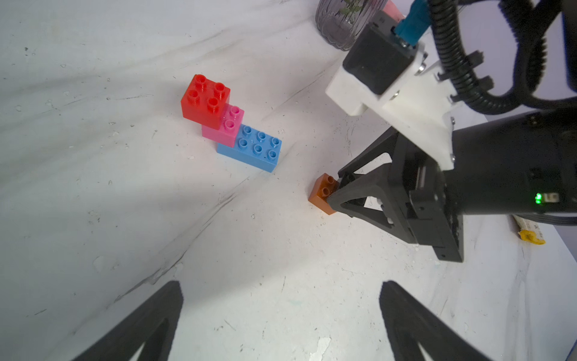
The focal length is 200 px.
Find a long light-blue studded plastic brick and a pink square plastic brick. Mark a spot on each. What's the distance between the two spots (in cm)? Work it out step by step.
Long light-blue studded plastic brick: at (255, 149), depth ≈ 20.8 cm
Pink square plastic brick: at (223, 136), depth ≈ 18.9 cm
Gap in the image plane ≈ 2.9 cm
Depth gap = 20.8 - 18.9 = 1.9 cm
Distance = √(gap in the image plane² + depth gap²) = √(2.9² + 1.9²) = 3.5 cm
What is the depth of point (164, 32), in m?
0.247
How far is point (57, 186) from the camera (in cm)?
16.0
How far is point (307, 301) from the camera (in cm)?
19.6
